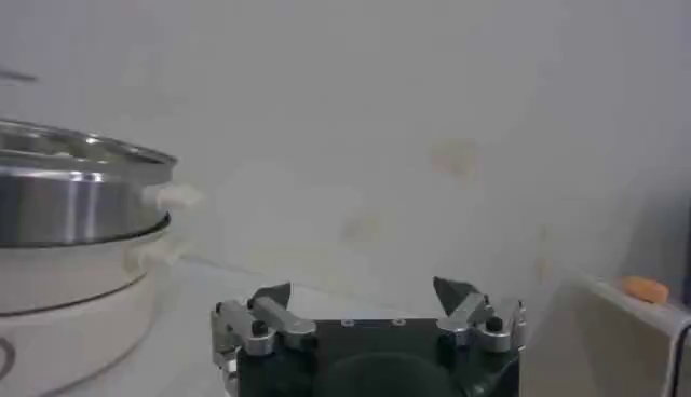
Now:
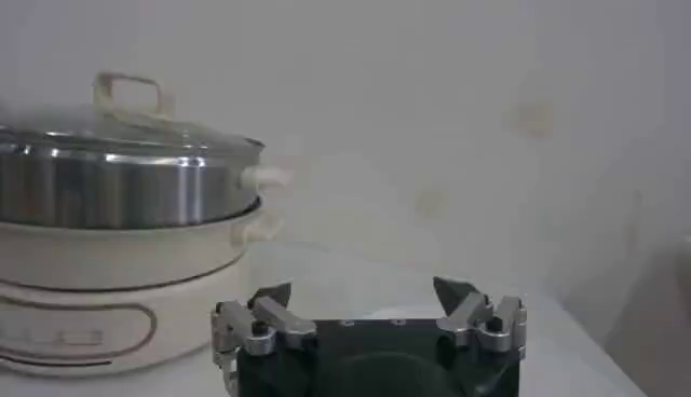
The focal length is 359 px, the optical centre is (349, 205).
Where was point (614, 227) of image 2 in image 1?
[524, 261]
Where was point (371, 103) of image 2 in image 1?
[305, 128]
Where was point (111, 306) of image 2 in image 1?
out of view
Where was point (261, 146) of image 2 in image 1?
[174, 162]
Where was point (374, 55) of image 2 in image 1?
[309, 82]
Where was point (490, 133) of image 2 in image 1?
[416, 166]
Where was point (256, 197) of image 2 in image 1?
[164, 216]
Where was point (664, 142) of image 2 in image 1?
[566, 187]
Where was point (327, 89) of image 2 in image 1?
[261, 110]
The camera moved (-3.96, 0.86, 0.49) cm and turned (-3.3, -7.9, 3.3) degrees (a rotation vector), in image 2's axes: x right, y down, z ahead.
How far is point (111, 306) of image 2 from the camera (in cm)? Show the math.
Same point in image 1: out of view, so can't triangulate
Estimated depth: about 30.2 cm
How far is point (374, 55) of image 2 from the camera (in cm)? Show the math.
Same point in image 1: (309, 82)
Lens distortion: small
Corrected for the turn = (309, 82) rotated by (3.3, 7.9, -3.3) degrees = (351, 61)
Shift in x = 351 - 374 = -23 px
Pixels from centre = 351 - 349 = 2 px
Depth = (focal length * move right - pixels from centre * move ahead) / shift = (359 * (-3.96) - 2 * 0.49) / (-23) = (-1421.64 - 0.98) / (-23) = -1422.62 / (-23) = 61.9 cm
